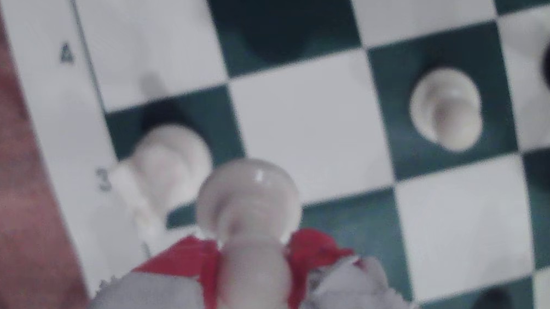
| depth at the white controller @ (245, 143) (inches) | Not visible |
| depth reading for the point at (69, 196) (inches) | 7.7 |
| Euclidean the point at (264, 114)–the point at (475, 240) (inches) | 2.8 |
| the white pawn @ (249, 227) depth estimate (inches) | 4.5 |
